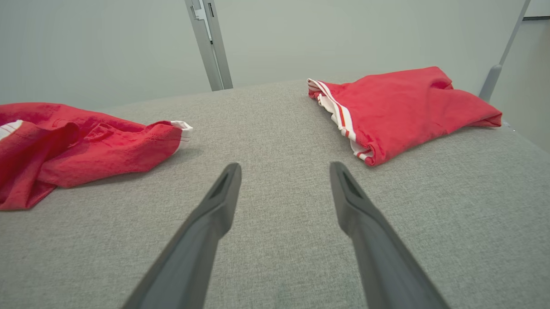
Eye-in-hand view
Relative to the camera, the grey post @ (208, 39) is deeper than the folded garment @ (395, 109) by 13.4 inches.
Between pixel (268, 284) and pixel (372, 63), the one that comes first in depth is pixel (268, 284).
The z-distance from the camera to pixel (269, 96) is 14.9 inches.
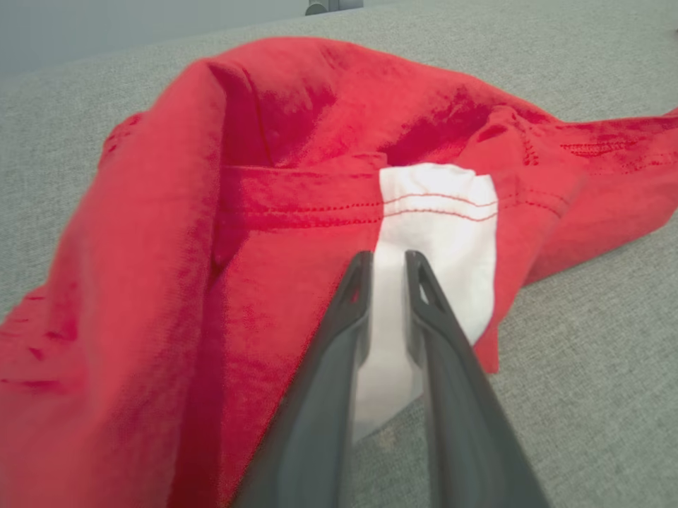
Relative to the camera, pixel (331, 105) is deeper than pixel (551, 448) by 1.4 inches.
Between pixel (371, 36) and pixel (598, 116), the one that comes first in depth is pixel (598, 116).
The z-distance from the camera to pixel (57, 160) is 7.0 inches.
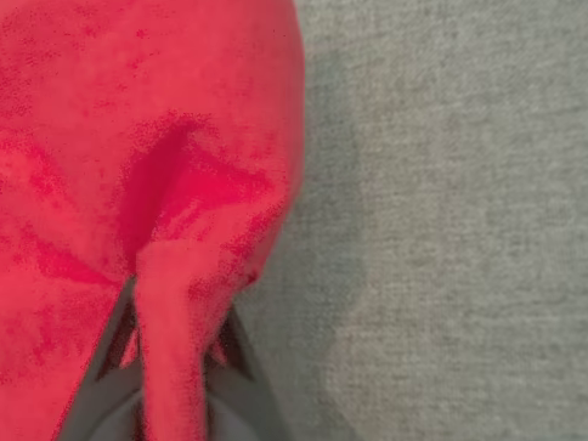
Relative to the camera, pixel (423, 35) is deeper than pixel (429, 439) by 1.0 inches.
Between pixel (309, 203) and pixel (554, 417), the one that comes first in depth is pixel (554, 417).
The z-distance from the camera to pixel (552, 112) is 4.8 inches.
